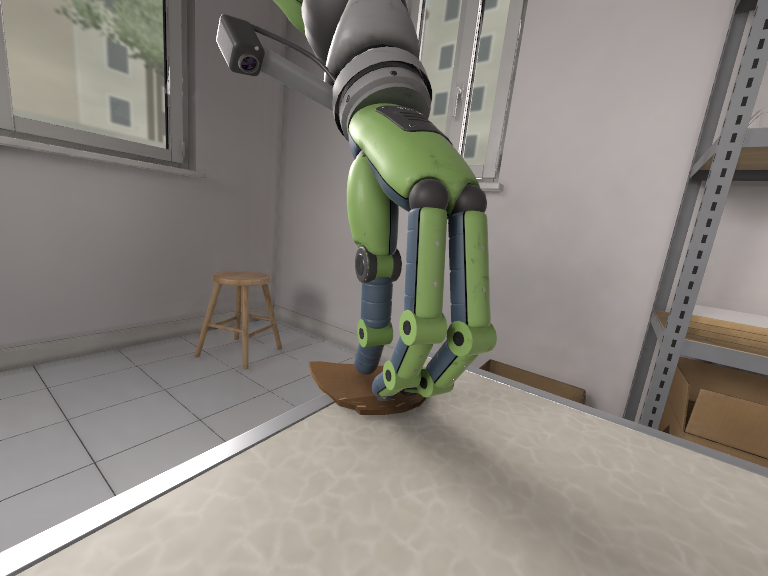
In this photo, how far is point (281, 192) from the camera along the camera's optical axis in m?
2.366

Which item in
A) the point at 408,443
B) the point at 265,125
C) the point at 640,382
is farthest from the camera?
the point at 265,125

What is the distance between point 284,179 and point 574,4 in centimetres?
182.5

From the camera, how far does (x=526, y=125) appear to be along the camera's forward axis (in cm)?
139.5

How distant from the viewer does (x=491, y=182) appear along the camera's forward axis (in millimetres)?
1449

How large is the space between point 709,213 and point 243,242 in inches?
89.09

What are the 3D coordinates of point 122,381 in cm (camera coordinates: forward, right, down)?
(144.9, -115.7, 41.4)

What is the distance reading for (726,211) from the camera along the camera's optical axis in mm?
1075

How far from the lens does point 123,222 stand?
167.7 cm

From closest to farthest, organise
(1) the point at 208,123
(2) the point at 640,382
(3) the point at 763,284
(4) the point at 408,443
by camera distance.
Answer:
(4) the point at 408,443 → (3) the point at 763,284 → (2) the point at 640,382 → (1) the point at 208,123

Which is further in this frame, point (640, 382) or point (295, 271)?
point (295, 271)

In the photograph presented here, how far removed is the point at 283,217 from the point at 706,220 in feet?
7.282

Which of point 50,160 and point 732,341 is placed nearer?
point 732,341

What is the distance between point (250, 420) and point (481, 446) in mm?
1323

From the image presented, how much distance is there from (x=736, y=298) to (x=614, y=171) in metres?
0.579

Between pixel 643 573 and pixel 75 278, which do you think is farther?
pixel 75 278

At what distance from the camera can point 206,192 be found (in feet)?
6.478

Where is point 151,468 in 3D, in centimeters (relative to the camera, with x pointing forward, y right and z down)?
(99.9, -70.9, 55.0)

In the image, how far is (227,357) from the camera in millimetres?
1788

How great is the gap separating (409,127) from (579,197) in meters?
1.409

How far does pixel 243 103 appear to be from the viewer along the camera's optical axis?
2.048 metres

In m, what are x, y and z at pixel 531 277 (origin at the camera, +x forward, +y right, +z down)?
(1.442, 0.649, -0.046)

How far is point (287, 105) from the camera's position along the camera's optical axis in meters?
2.241
